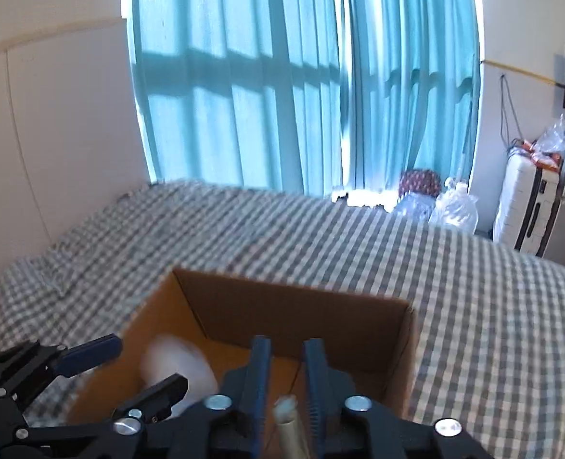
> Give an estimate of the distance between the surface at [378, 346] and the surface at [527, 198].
158 cm
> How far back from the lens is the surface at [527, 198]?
119 cm
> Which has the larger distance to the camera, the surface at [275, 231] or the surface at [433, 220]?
The surface at [433, 220]
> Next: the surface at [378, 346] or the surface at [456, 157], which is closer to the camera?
The surface at [378, 346]
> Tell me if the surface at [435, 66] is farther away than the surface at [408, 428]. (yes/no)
Yes
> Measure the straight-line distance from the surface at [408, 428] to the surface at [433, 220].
151 cm
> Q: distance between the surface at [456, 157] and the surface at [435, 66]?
67 cm
